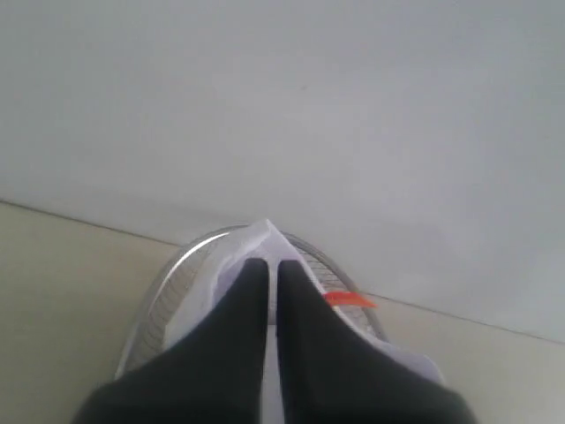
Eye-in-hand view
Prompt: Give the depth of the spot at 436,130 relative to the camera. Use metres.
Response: 0.266 metres

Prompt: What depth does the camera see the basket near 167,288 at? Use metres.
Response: 0.340 metres

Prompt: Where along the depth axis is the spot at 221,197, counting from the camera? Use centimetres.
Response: 31.0 centimetres

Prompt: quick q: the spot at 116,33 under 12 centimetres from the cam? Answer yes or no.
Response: no

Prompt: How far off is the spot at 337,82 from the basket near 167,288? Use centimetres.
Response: 20.8 centimetres

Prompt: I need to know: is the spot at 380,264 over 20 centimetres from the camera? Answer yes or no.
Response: yes

